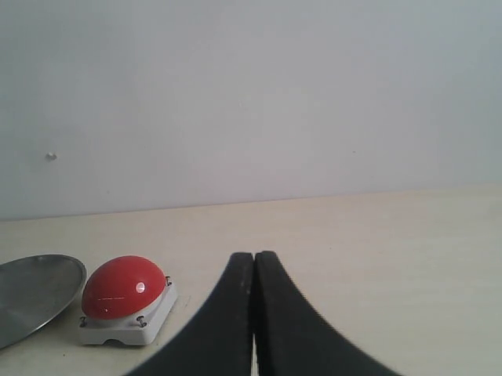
In reality, the red button is 10.0 cm wide.
